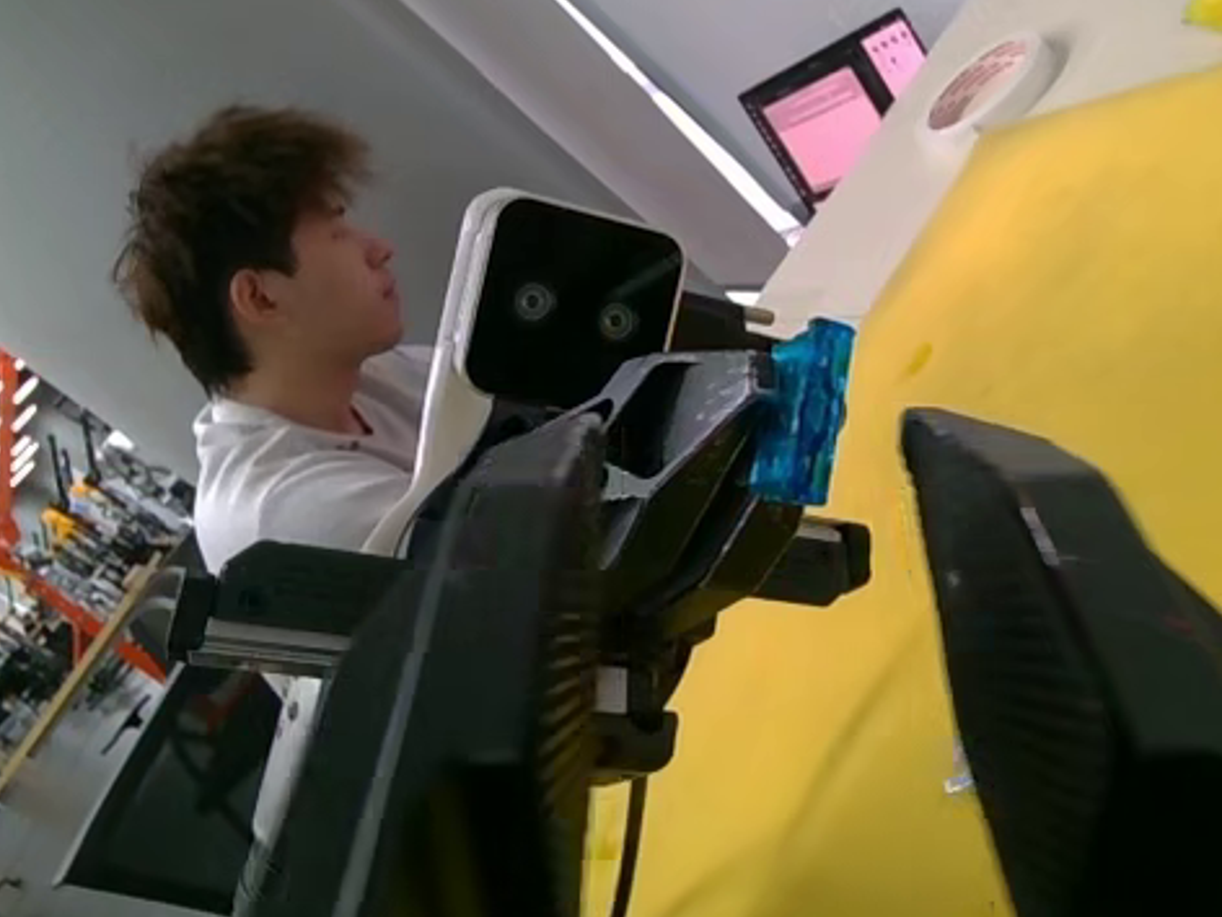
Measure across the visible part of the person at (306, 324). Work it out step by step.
Actual span ≈ 19.7 cm
Edge pixels: (183, 362), (398, 296)
Span in the image = √((398 − 183)² + (362 − 296)²) = 225 px
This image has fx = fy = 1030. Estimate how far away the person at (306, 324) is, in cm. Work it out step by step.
Depth = focal length × actual span ÷ span in the image = 1030 × 19.7 ÷ 225 = 90.2 cm
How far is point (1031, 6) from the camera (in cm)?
76.6
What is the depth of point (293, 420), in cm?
90.7
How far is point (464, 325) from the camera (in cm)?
21.8
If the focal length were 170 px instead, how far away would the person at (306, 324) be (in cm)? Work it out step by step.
Depth = focal length × actual span ÷ span in the image = 170 × 19.7 ÷ 225 = 14.9 cm
